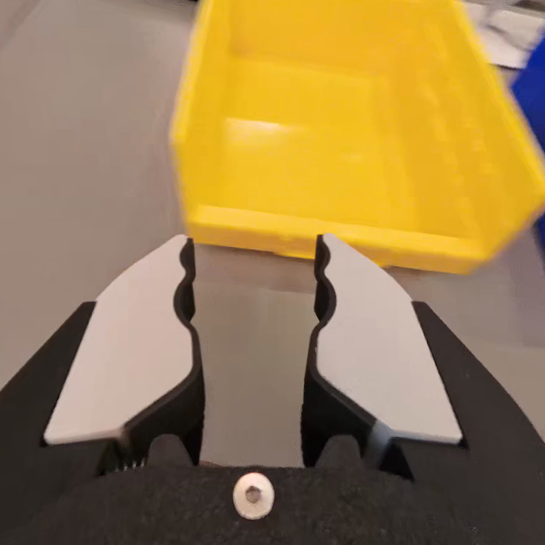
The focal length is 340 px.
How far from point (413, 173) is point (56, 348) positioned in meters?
0.320

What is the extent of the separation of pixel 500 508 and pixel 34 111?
39.0 cm

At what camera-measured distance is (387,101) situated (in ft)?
1.244

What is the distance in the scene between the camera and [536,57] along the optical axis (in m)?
0.345

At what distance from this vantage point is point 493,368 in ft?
0.830

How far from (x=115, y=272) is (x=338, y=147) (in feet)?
0.776

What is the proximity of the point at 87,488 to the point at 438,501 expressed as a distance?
0.168ft

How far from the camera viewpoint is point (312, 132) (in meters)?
0.335

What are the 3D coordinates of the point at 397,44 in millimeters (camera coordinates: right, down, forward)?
(136, -252, 368)

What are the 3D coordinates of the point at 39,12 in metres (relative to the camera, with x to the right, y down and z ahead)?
(-0.262, -0.292, 0.355)

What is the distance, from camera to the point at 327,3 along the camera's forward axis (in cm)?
33.9

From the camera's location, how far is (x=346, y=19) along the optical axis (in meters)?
0.350

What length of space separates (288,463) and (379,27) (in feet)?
1.373

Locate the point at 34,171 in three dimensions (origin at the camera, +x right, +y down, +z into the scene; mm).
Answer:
(-194, -83, 262)

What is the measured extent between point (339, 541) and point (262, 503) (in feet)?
0.040

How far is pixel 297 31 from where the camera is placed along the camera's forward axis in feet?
1.178

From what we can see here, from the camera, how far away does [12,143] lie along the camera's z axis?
271mm

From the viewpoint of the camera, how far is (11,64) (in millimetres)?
312
